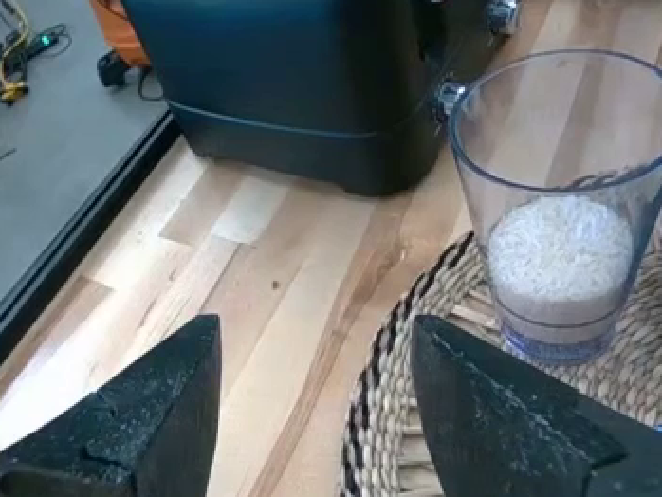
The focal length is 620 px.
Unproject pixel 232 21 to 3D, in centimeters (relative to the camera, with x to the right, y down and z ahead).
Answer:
(-6.1, -14.0, 37.0)

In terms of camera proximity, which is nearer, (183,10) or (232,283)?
(183,10)

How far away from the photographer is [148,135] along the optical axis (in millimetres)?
535

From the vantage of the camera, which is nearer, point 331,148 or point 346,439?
point 346,439

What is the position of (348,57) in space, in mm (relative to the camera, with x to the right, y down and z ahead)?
(9, -112, 359)

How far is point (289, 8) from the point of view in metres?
0.345

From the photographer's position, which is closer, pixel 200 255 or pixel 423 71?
pixel 423 71

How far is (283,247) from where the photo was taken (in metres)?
0.443

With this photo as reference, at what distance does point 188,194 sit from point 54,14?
2535mm

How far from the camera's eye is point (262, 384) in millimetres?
379

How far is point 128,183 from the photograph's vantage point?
51.3cm

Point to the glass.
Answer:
(571,198)

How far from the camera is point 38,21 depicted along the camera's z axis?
2553 millimetres

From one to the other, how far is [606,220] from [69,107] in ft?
7.084

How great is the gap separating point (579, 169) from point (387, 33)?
0.131 metres

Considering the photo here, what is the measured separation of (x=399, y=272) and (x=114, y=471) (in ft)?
1.168

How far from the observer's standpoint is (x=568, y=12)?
52.8 centimetres

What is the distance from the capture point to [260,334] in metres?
0.401
